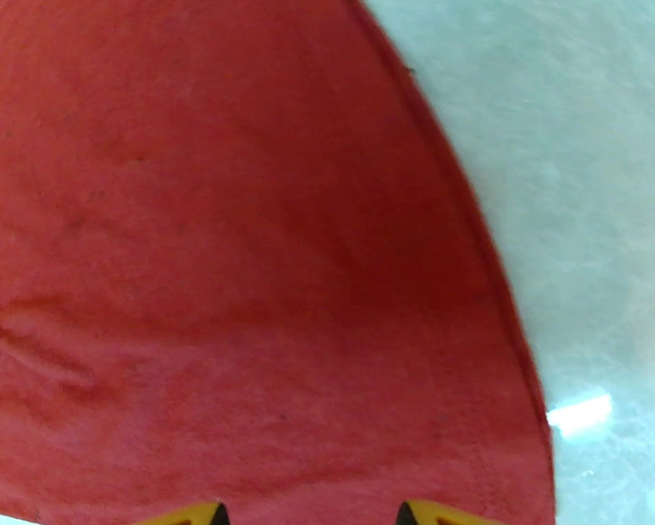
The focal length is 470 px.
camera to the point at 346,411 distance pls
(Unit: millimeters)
Maybe 138 mm.

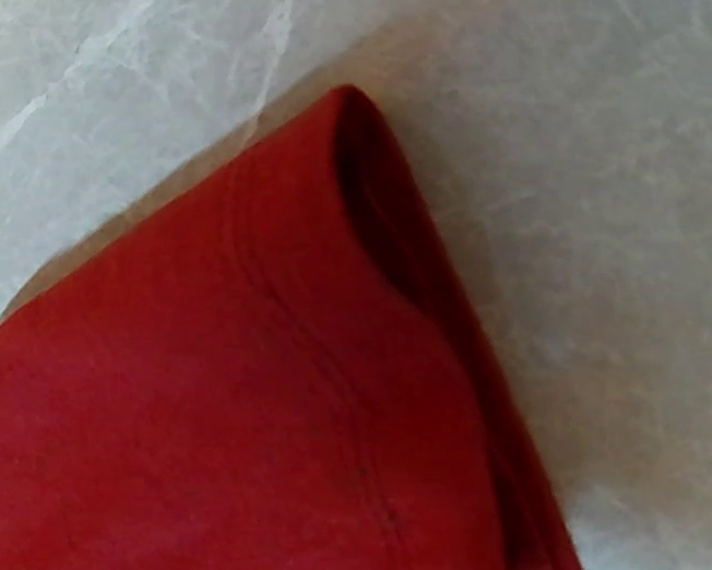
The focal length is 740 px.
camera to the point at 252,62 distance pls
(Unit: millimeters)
Maybe 132 mm.

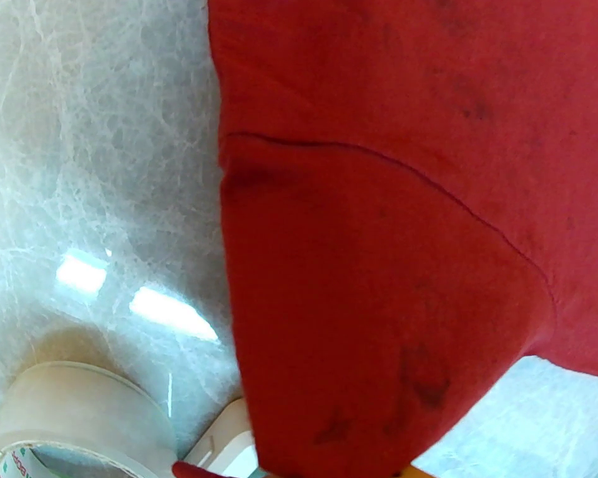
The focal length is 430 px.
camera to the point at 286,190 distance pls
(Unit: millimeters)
Maybe 146 mm.

